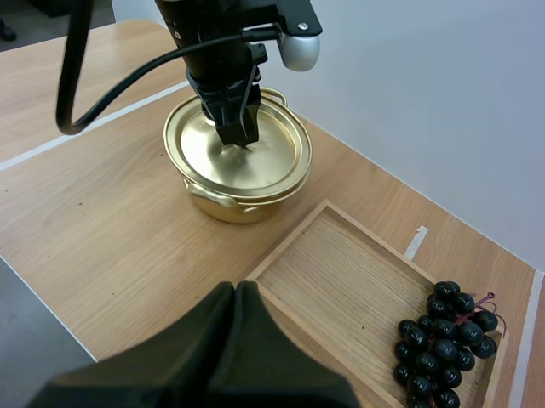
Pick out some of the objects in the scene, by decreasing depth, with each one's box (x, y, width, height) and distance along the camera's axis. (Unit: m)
- wooden tray: [247, 201, 261, 207]; 0.373 m
- black grape bunch: [393, 281, 114, 127]; 0.307 m

